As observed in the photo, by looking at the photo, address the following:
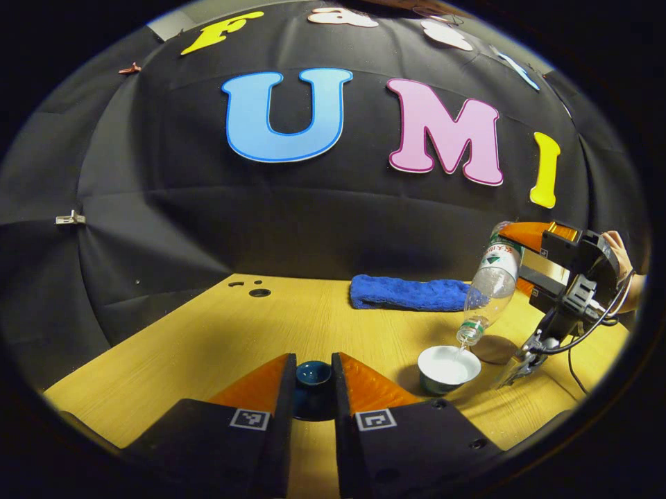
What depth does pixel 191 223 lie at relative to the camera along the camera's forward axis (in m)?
0.542

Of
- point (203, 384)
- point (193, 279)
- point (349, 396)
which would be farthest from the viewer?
point (193, 279)

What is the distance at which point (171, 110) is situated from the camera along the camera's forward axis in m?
0.372

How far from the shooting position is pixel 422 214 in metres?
0.538

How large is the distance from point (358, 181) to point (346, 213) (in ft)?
0.310

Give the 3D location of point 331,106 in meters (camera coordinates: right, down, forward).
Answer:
(0.005, -0.382, 0.427)

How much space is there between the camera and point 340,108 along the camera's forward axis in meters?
0.431

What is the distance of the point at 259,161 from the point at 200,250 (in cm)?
36.1

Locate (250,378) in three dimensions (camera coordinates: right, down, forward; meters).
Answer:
(-0.043, 0.079, 0.097)

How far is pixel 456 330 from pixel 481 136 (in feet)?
1.805

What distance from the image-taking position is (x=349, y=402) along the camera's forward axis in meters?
0.078

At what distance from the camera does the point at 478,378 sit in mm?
208

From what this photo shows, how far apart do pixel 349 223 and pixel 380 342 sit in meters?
0.331

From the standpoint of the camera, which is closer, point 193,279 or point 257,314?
point 257,314

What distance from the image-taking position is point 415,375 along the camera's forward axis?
245 millimetres

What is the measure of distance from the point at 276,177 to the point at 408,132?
34.7cm

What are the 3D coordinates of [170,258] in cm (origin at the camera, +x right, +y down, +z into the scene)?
(-49.6, 3.0, 55.8)

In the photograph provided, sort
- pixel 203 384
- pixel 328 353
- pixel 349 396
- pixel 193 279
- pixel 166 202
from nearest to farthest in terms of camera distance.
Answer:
pixel 349 396 → pixel 203 384 → pixel 328 353 → pixel 166 202 → pixel 193 279

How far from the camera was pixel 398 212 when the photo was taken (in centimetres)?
54.0

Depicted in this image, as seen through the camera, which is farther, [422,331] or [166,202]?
[166,202]

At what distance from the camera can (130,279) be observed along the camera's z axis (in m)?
0.482

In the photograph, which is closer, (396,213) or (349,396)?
(349,396)

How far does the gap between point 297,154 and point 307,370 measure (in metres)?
0.482
